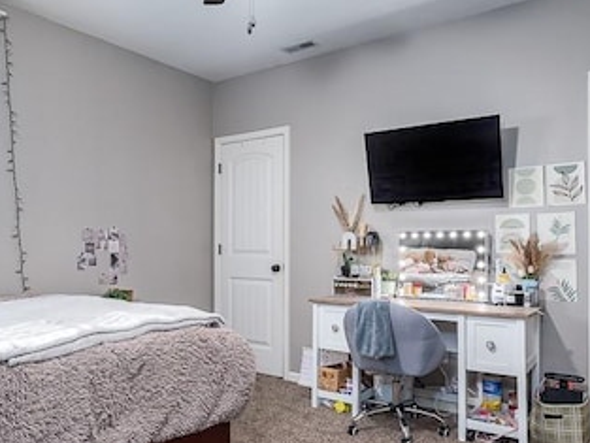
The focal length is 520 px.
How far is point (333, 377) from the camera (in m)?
3.529
